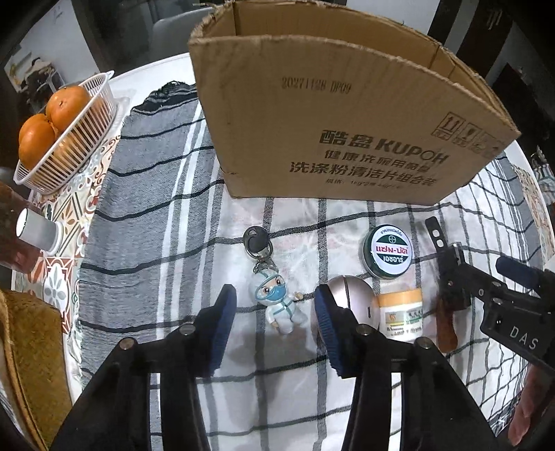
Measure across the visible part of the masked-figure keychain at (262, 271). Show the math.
True size ~ 8.5 cm
Endpoints: (243, 235), (293, 326)
Size in pixels = sqrt((293 - 243)**2 + (326 - 235)**2) = 104 px
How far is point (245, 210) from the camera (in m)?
0.191
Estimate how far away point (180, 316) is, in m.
0.160
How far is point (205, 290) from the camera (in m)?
0.160
